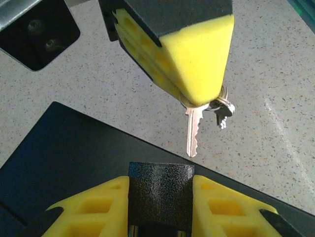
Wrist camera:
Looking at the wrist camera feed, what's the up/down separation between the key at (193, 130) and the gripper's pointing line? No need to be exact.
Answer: Up by 3 centimetres
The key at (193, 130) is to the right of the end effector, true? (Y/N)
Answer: Y
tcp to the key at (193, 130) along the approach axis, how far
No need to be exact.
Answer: Around 1 centimetre
